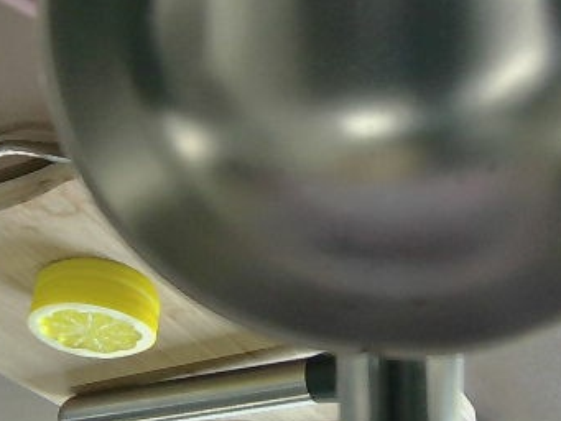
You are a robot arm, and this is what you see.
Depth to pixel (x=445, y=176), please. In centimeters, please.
about 12.2 centimeters
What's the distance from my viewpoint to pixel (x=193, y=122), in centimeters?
about 12.7 centimeters
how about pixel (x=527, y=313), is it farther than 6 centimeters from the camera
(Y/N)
Y
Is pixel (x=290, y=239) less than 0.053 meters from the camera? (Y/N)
N
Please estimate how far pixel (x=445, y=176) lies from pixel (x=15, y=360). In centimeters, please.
about 38.6 centimeters
